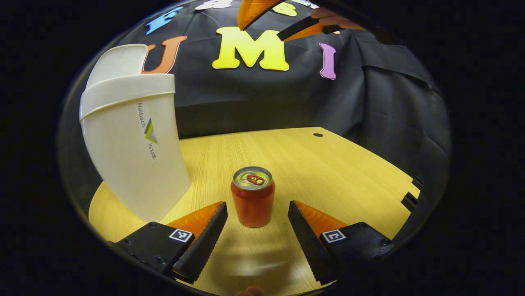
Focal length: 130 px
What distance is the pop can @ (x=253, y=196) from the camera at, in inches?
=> Roughly 5.5 in
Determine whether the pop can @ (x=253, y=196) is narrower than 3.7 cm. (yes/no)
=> No
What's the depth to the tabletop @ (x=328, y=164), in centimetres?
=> Roughly 36.9 cm
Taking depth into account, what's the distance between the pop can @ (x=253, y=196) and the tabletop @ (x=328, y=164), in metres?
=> Roughly 0.316 m
